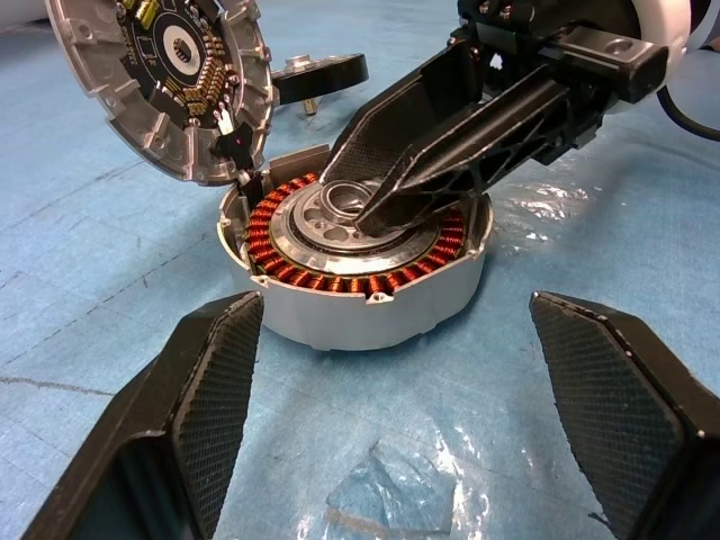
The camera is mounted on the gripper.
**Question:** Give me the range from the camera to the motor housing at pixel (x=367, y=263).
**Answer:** Approximately 14.0 cm.

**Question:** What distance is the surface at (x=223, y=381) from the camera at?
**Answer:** It's about 7.8 cm away.

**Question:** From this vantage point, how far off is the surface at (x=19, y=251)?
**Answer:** 19.9 cm, roughly.

